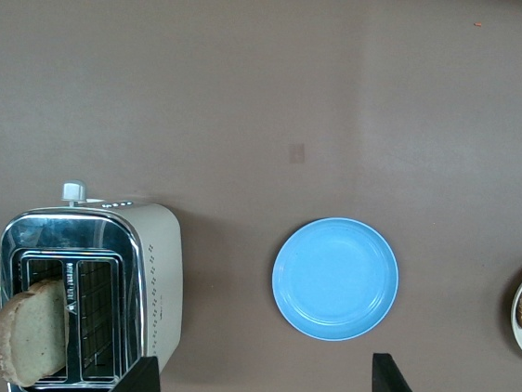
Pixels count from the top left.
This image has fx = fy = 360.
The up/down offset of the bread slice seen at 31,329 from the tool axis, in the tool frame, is 6.2cm down.
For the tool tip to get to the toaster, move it 18.0cm to the left, 1.7cm up and 22.2cm forward.
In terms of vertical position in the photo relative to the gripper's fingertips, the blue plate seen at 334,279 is further up.
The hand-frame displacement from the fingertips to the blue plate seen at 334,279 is 8.0cm to the right, 5.8cm down and 41.3cm forward.
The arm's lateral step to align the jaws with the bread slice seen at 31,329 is 26.0cm to the left.
